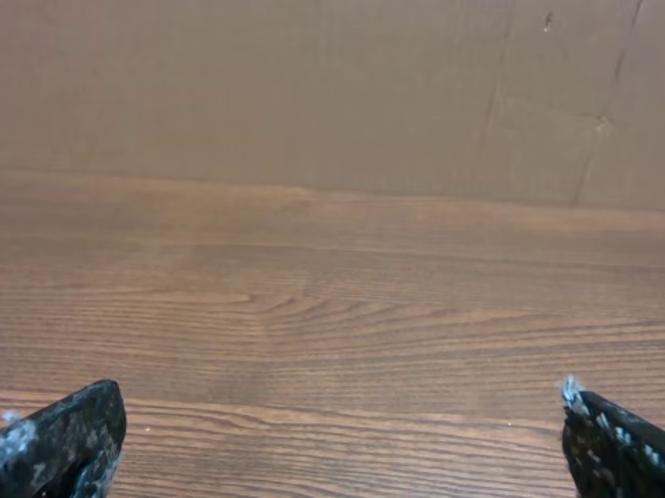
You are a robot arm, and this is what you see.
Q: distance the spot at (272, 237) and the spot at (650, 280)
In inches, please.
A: 15.8 inches.
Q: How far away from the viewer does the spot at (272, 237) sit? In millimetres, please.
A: 498 millimetres.
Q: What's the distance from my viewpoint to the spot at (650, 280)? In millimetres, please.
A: 448 millimetres.
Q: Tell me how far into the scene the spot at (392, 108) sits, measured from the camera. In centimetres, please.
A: 56.8 centimetres.
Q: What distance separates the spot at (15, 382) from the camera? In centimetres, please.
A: 31.3 centimetres.
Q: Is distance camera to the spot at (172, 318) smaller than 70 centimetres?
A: Yes.
